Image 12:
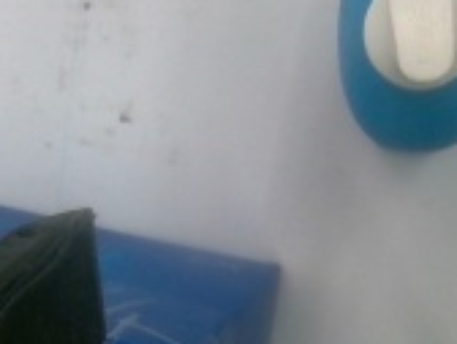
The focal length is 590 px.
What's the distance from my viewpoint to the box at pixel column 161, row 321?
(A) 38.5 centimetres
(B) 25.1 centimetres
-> B
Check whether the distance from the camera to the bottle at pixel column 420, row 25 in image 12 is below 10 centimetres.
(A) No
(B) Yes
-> A
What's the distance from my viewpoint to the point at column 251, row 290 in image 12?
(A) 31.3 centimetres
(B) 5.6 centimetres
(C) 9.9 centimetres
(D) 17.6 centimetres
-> A
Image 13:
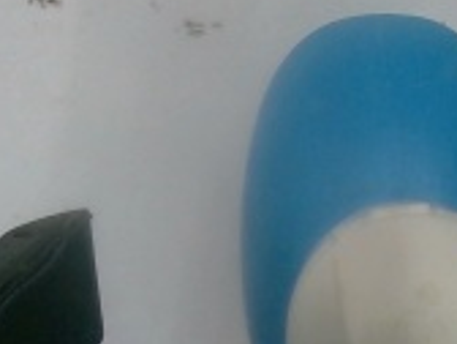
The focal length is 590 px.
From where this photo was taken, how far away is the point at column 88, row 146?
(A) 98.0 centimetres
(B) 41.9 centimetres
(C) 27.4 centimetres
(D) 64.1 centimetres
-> C
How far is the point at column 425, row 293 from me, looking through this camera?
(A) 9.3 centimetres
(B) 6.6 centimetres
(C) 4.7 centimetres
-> B
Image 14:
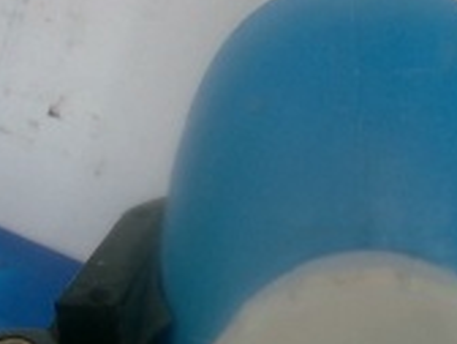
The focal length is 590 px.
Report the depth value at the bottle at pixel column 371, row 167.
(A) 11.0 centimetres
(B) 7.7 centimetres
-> B
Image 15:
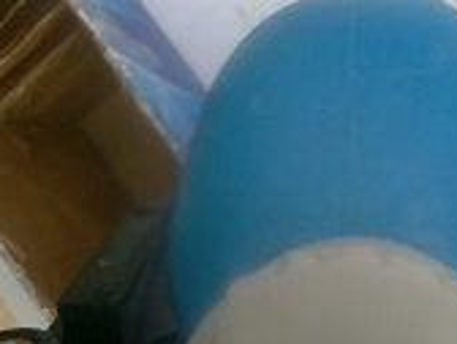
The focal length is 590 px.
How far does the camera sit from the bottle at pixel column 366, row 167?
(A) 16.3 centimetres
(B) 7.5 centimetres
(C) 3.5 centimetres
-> B
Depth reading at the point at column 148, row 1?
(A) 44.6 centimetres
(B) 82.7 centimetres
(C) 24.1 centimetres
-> A
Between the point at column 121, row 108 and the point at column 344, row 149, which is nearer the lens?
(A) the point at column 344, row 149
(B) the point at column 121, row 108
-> A
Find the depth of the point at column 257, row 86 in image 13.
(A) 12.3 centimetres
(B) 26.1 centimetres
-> B
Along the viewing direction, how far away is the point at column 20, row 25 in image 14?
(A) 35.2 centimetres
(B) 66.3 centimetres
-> A
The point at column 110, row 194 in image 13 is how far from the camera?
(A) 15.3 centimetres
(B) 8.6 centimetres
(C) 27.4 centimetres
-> C
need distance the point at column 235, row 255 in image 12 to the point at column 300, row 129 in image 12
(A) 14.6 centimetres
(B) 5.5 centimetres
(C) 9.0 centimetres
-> C
